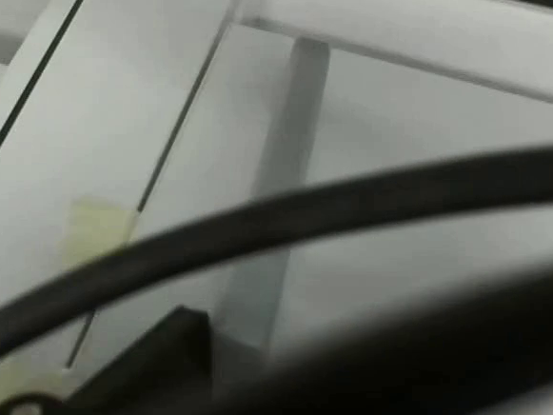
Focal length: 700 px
Let me know the depth of pixel (x=518, y=131). Answer in cm. Tell me briefly. About 27.8 cm.
Let me know the depth of pixel (x=337, y=26). Answer in cm. Tell me briefly. About 36.2 cm.
Let me know the depth of pixel (x=54, y=167). Answer in cm. Tell me briefly. About 19.2 cm.
Let me know the depth of pixel (x=527, y=42). Answer in cm. Tell me briefly. About 35.3 cm.
Let me know the depth of pixel (x=112, y=236). Answer in cm. Tell me briefly. About 17.8 cm.
Let me know the depth of pixel (x=404, y=138). Answer in cm. Tell me briefly. About 26.4 cm.
the depth at pixel (x=60, y=207)? Answer in cm. Tell me briefly. It's 18.1 cm away.
Now find how far pixel (x=337, y=26) is from pixel (x=54, y=167). Answer in cm. Tell me briefly. It's about 21.0 cm.
